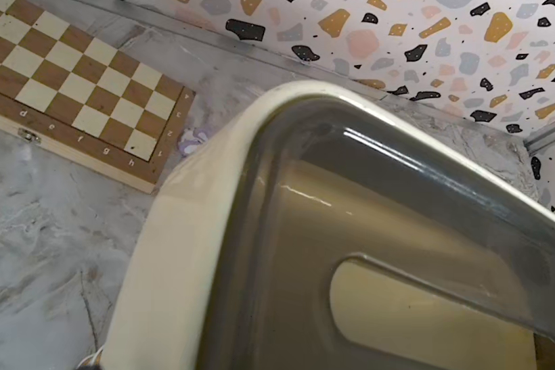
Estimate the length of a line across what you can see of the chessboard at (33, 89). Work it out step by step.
Physical size ≈ 12.3 cm
Edge pixels: (14, 134), (64, 21)
Size in pixels = √((64 − 14)² + (134 − 21)²) = 124 px
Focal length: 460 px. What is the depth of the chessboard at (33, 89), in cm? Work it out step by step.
Depth = focal length × physical size / size in pixels = 460 × 12.3 / 124 = 45.6 cm
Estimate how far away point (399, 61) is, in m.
0.748
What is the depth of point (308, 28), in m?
0.666
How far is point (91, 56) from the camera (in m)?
0.478
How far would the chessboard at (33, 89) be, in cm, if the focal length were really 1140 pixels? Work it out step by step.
Depth = focal length × physical size / size in pixels = 1140 × 12.3 / 124 = 113.1 cm
